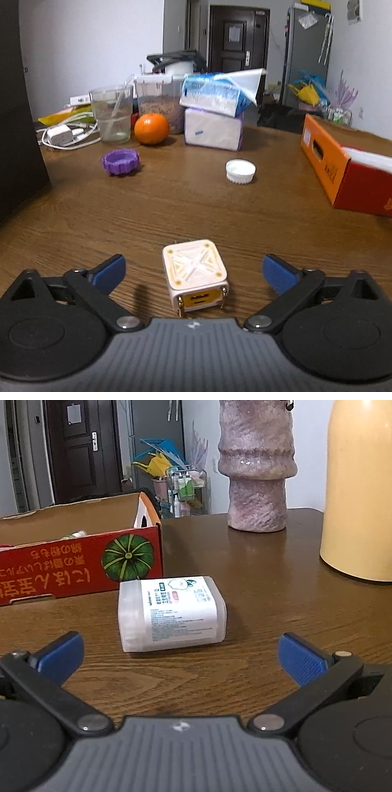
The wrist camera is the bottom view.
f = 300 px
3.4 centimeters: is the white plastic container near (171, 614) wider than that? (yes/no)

Yes.

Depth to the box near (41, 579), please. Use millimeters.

It's 305 millimeters away.

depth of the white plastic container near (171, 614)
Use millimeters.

The white plastic container near (171, 614) sits about 215 millimeters away.

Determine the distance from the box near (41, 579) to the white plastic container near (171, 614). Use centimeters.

~17.4 centimeters

